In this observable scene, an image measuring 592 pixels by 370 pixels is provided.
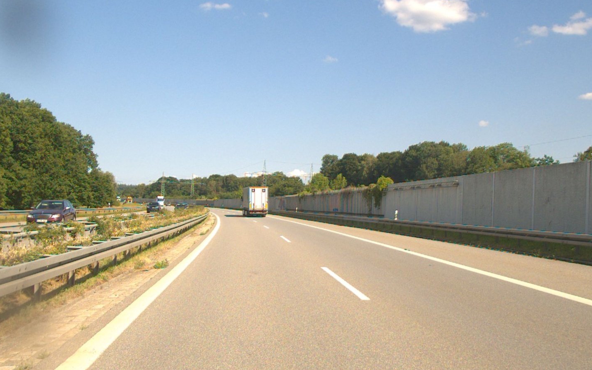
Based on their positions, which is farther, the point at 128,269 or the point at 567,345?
the point at 128,269

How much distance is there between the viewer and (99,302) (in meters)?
10.6

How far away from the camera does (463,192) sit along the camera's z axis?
3497 cm

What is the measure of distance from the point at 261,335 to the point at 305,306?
2370 mm

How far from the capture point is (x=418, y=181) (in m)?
42.9

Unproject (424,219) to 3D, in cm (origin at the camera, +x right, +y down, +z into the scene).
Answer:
(786, 200, 4135)

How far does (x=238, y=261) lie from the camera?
719 inches

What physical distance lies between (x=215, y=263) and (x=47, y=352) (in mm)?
10738

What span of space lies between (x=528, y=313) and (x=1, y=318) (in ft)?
23.7

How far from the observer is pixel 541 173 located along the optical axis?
1053 inches

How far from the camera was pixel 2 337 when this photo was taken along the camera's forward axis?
7.36 meters

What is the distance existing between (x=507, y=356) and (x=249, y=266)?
10475 millimetres

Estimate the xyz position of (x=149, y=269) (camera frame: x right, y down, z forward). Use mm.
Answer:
(-3624, 1993, 16267)

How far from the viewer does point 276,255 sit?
2049 cm

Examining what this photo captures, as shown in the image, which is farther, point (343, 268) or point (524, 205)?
point (524, 205)

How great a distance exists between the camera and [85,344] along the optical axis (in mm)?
7129

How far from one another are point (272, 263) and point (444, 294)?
6681mm

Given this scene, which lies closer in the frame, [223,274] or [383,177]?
[223,274]

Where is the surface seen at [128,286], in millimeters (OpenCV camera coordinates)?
(-3274, 1882, 12845)

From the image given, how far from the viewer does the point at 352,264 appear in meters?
17.8

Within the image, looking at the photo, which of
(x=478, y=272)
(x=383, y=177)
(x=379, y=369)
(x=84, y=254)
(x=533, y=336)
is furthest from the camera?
(x=383, y=177)

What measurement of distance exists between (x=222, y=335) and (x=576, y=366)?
3.79 metres

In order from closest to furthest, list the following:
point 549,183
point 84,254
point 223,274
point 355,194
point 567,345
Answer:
1. point 567,345
2. point 84,254
3. point 223,274
4. point 549,183
5. point 355,194
